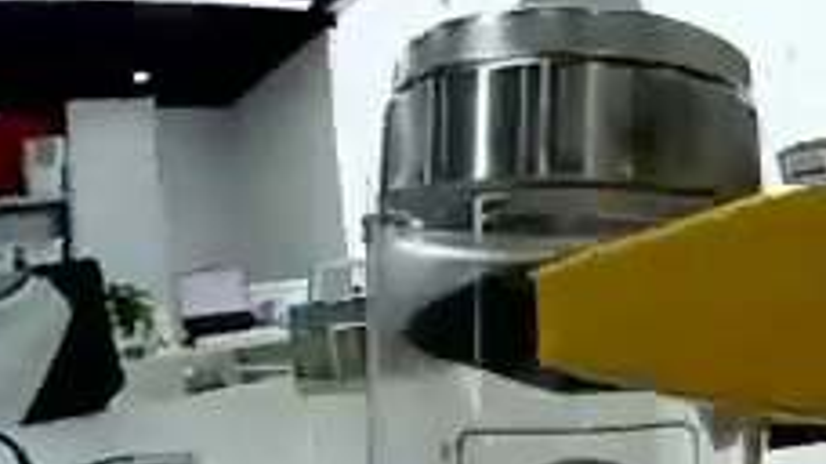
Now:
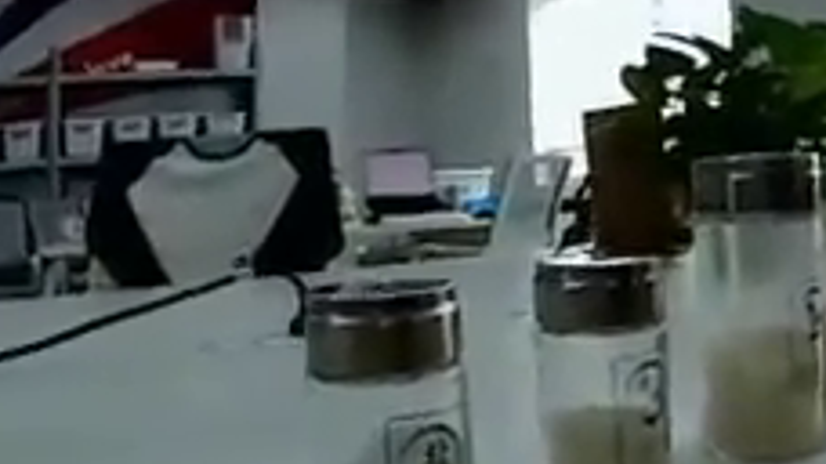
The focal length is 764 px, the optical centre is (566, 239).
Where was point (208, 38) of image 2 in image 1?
[20, 163]
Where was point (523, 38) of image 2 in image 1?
[330, 143]
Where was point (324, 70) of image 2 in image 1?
[137, 191]
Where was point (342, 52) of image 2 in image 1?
[154, 170]
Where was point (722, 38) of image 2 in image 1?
hidden
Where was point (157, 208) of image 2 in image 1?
out of view
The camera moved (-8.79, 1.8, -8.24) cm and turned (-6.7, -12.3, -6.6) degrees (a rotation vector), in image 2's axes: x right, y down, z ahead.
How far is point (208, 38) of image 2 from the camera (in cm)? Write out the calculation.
Same point in image 1: (20, 163)
Lens distortion: too large to triangulate
Depth by eye: about 477.9 cm
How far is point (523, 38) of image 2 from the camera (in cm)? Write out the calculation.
Same point in image 1: (330, 143)
Lens distortion: too large to triangulate
Depth by eye: about 461.7 cm
